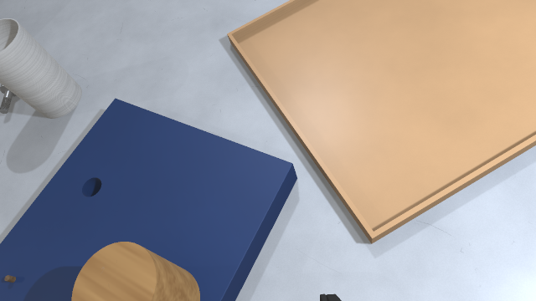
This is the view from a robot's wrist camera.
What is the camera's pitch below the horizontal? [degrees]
58
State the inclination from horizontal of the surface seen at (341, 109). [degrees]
0
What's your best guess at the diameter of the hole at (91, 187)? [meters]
0.018
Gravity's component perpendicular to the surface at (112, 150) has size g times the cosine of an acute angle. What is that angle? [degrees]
0
